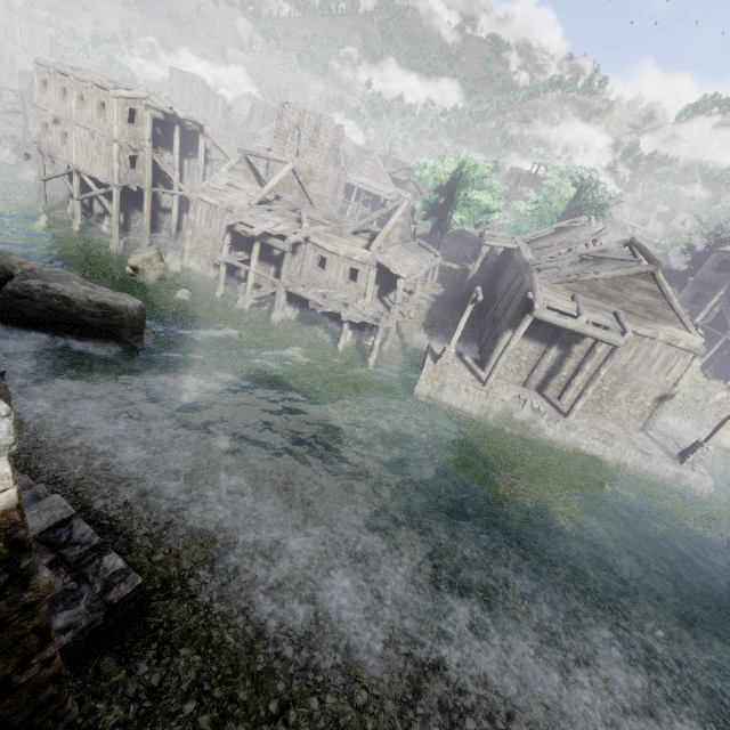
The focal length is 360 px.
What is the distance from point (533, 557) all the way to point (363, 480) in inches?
253

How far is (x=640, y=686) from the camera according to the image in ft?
31.9

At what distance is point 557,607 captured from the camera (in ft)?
36.7

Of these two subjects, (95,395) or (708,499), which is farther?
(708,499)

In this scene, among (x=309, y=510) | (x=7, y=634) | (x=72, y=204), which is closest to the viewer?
(x=7, y=634)

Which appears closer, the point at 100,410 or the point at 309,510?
the point at 309,510

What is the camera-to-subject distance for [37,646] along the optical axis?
3.10 metres

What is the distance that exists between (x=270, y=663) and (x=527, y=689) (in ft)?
20.3

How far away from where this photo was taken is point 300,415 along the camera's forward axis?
16.3 m

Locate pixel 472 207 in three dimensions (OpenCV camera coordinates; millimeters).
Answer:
(11277, -16528, 38188)

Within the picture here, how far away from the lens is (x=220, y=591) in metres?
8.61

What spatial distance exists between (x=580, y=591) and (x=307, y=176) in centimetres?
3857

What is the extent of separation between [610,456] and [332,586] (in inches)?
672

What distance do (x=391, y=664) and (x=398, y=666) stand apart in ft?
0.54

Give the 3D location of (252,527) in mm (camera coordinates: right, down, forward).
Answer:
(-3271, 4731, 10625)

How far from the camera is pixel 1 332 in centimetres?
1547

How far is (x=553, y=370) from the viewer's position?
2117 cm

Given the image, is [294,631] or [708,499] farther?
[708,499]

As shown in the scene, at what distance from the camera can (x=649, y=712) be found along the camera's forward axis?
9156 millimetres

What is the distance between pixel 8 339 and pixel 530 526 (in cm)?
2245

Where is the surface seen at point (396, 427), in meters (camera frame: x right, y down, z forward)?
(1.50, 2.96, 17.41)

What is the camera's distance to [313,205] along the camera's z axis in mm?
30344

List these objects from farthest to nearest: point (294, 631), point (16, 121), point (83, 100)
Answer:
point (16, 121) > point (83, 100) > point (294, 631)
